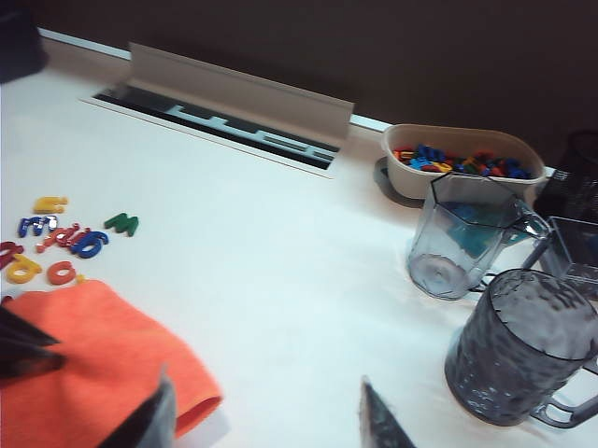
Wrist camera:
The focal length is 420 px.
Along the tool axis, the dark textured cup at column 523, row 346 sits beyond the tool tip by 12.9 cm.
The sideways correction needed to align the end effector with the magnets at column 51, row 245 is 23.9 cm left.
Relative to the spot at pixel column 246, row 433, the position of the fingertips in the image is higher.
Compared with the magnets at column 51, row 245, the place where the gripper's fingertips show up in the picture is lower.
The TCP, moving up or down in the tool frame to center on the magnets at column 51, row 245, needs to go 15.2 cm down.
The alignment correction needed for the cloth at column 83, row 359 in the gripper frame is 12.2 cm left and 11.6 cm down.
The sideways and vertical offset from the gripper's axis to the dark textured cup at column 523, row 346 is 14.4 cm right and 12.5 cm down.
